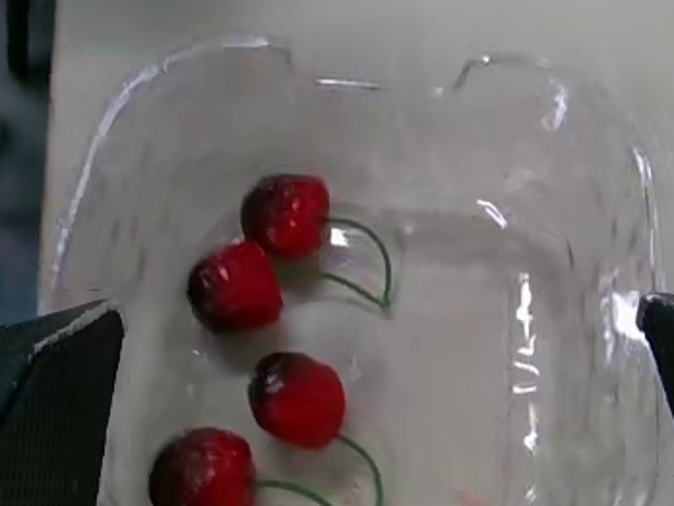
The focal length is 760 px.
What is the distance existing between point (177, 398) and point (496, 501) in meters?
0.109

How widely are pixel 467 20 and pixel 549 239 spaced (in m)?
0.105

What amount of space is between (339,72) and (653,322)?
23.0 cm

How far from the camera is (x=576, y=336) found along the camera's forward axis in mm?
260

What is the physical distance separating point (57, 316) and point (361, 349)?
0.176 m

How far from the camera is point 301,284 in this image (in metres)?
0.271

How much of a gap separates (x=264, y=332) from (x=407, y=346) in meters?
0.050

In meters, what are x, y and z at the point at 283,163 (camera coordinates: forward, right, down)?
(0.294, -0.021, -0.034)

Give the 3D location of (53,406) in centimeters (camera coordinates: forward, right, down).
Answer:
(7.4, -2.8, 1.5)

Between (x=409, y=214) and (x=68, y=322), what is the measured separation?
207mm

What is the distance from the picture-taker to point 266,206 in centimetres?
26.0

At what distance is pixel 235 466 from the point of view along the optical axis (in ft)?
0.734

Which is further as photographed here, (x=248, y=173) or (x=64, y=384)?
(x=248, y=173)

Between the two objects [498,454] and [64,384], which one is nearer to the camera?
[64,384]

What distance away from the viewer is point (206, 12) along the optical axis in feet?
1.079

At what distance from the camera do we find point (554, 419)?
24.8cm

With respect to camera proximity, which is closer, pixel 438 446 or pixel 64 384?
pixel 64 384

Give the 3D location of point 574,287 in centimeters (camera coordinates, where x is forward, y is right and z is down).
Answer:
(26.7, 8.3, 1.2)

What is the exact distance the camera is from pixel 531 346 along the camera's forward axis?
0.850ft

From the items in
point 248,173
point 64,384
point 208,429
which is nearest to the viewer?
point 64,384

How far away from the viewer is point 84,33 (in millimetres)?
331

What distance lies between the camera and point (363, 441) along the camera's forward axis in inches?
9.71

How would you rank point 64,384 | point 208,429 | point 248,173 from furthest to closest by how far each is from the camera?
point 248,173 → point 208,429 → point 64,384
